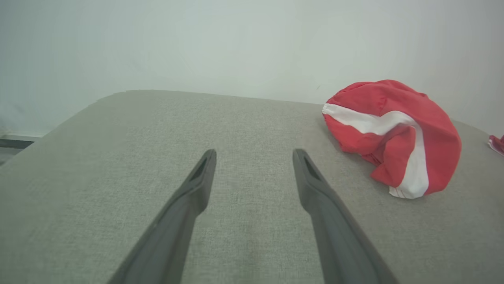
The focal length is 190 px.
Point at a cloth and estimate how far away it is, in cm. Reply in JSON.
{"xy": [389, 125], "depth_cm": 24.1}
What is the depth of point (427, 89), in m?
0.653
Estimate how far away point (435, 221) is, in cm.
22.0
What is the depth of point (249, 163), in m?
0.259
